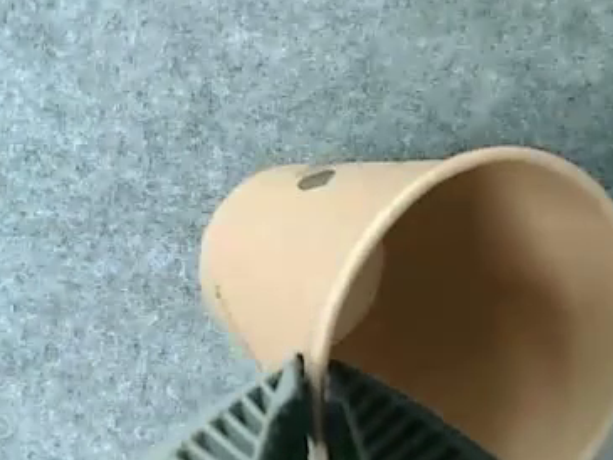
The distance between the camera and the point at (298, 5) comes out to 22.2 centimeters.
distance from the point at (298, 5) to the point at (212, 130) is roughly 4.4 centimeters
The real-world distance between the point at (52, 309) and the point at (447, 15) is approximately 14.7 centimeters.
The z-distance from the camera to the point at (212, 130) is 22.8 centimeters.
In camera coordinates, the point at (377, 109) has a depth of 21.3 centimeters.
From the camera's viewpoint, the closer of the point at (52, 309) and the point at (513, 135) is the point at (513, 135).
